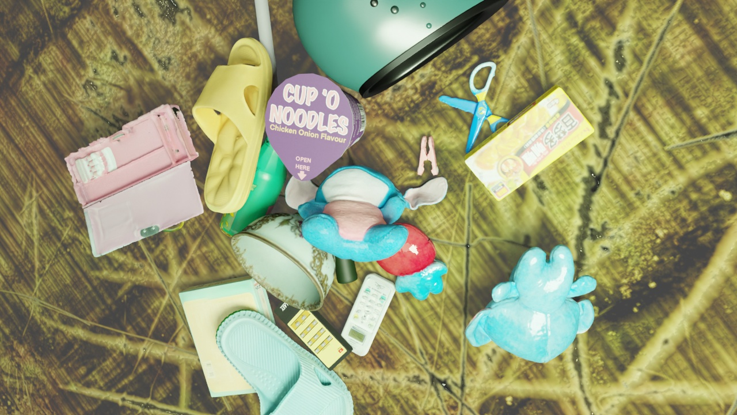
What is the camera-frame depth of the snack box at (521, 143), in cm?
69.7
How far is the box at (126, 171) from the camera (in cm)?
82.0
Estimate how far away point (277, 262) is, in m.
0.72
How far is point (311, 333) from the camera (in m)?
0.83
